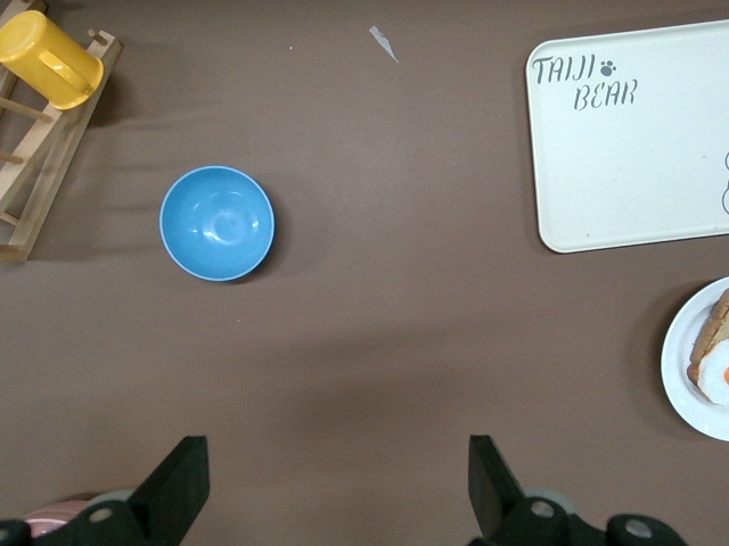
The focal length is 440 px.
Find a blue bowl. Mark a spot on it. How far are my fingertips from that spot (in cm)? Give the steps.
Where the fingertips would meet: at (340, 444), depth ~ 16.4 cm
Blue bowl: at (216, 215), depth ~ 55.4 cm
Ahead = object depth - fingertip depth = 55.4 - 16.4 = 39.0 cm
Right of the fingertips ~ -18.0 cm
Down from the fingertips ~ -14.1 cm
Distance = sqrt(ahead**2 + right**2 + down**2) = sqrt(39.0**2 + (-18.0)**2 + (-14.1)**2) = 45.2 cm
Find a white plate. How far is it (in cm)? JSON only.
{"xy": [704, 415], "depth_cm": 58.0}
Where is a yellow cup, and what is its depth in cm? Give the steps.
Pixel: (39, 51)
Edges: (28, 83), (67, 35)
Span in the image = sqrt((67 - 28)**2 + (83 - 35)**2) = 62 px
Actual span ~ 6.5 cm
Depth = focal length * actual span / span in the image = 440 * 6.5 / 62 = 46.1 cm
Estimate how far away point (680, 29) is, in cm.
54.5
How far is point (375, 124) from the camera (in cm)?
55.9
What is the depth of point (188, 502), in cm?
13.4
